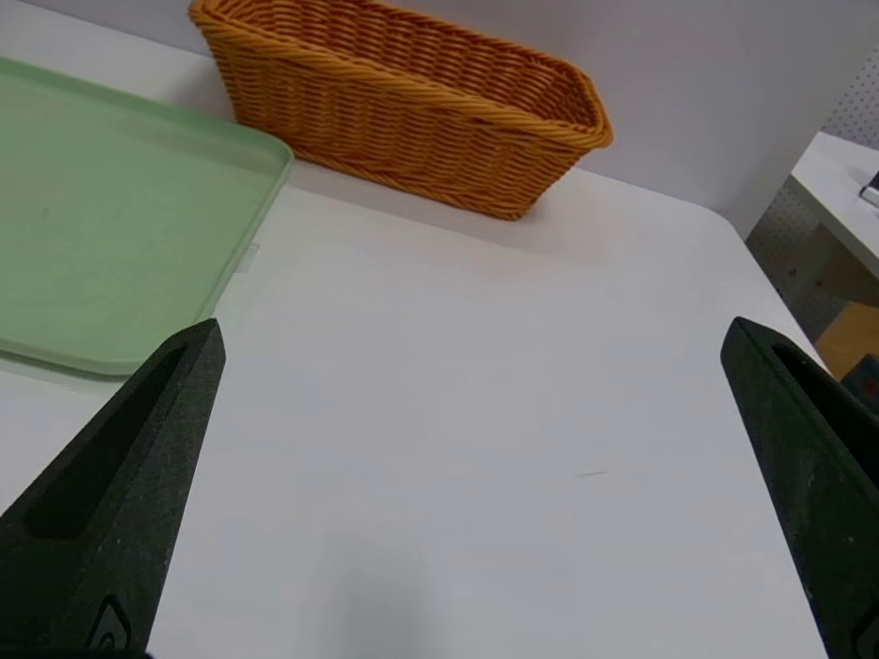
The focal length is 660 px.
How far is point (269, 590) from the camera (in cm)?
22.6
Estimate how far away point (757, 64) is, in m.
0.565
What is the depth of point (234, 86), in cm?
45.0
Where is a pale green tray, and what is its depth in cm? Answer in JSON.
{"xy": [16, 210], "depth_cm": 34.4}
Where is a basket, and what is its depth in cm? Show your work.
Pixel: (402, 99)
Endpoints: (206, 39), (582, 154)
Apparent span = sqrt((582 - 206)**2 + (154 - 39)**2) = 393 px
True span ~ 25.2 cm
Depth = focal length * true span / apparent span = 660 * 25.2 / 393 = 42.3 cm
